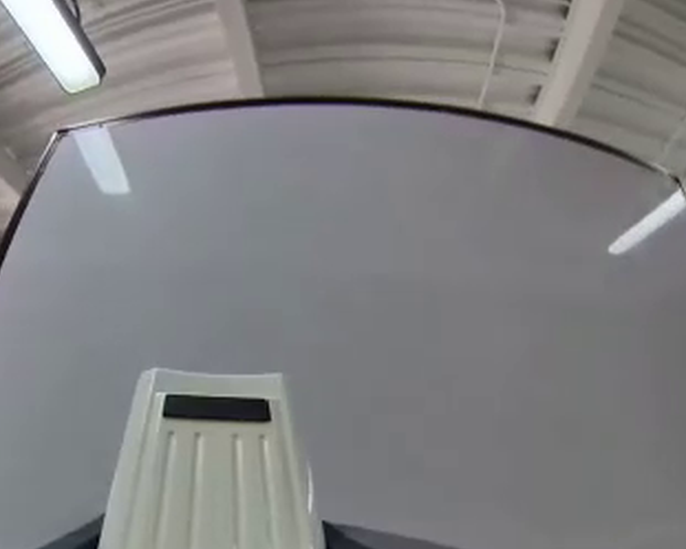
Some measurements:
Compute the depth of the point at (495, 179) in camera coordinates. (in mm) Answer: 453 mm.
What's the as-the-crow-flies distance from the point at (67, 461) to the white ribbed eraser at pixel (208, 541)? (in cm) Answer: 27 cm.
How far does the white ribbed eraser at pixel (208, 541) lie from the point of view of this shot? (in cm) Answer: 6 cm.
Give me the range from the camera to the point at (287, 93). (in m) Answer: 1.66 m.
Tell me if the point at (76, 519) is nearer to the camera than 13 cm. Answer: No.
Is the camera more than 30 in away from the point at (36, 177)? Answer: No.
